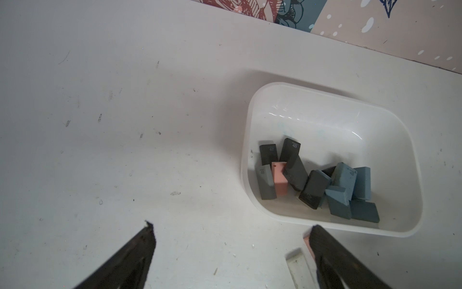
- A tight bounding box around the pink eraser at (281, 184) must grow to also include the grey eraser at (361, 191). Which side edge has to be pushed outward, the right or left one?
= right
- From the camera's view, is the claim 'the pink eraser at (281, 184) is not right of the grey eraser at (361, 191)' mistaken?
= no
